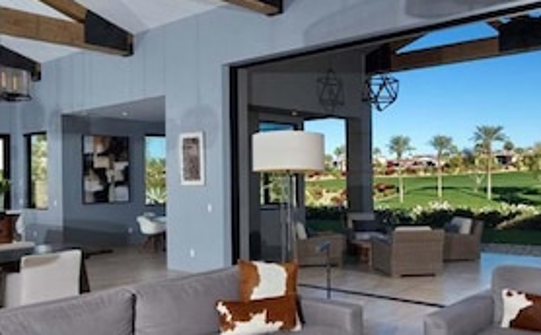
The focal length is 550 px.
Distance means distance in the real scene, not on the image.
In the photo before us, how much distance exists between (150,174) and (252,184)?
5.57m

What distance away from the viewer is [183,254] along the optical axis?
803cm

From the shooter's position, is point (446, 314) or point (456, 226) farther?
point (456, 226)

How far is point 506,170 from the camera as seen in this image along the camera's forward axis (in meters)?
9.03

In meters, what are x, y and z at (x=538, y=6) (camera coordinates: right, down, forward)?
(2.40, -1.43, 4.94)

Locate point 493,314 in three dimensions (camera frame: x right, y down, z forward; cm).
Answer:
(140, 92, 339)

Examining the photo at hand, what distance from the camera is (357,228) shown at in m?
9.06

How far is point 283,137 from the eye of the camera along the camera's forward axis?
4601 millimetres

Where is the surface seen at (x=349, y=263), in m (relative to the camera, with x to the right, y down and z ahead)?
(1.27, 1.54, 8.72)

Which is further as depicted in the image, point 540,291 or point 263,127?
point 263,127

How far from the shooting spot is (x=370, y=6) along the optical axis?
6.02 m

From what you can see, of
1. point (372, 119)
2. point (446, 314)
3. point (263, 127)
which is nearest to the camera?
point (446, 314)

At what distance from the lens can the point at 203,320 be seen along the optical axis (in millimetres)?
3243

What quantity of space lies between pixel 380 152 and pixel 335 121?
99 centimetres

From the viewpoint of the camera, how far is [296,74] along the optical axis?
8668 millimetres

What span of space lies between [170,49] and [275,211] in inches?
114

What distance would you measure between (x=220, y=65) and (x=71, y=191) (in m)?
5.15

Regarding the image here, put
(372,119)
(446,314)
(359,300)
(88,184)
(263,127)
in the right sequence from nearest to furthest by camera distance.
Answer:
(446,314) → (359,300) → (263,127) → (372,119) → (88,184)

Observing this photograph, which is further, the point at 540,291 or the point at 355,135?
the point at 355,135

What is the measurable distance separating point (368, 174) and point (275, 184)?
1.92 meters

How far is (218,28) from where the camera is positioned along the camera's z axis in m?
7.74

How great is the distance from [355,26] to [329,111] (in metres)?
3.14

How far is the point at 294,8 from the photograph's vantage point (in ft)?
22.3
